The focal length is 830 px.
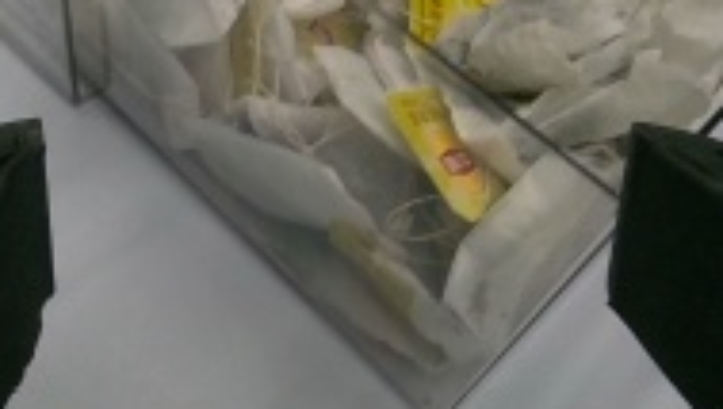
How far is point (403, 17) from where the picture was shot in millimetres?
208

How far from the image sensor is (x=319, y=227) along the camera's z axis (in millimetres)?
190

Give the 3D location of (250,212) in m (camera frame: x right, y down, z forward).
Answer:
(-0.029, 0.002, 0.210)

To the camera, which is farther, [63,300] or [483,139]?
[63,300]

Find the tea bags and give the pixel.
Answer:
(399, 28)

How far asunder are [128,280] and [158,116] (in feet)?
0.144

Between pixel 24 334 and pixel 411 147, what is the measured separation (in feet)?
0.326

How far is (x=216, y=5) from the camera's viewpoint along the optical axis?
0.186 meters

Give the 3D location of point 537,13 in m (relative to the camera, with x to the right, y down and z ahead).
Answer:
(0.038, -0.043, 0.187)

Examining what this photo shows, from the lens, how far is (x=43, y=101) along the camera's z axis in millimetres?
234

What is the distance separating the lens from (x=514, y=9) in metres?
0.188

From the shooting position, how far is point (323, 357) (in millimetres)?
208

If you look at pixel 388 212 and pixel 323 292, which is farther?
pixel 323 292

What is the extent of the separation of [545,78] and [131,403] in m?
0.117

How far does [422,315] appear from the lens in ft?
0.589

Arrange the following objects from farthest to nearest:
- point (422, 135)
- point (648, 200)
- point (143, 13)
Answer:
point (143, 13) → point (422, 135) → point (648, 200)

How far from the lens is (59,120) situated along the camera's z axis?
0.761 ft

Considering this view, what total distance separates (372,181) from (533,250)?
36 mm
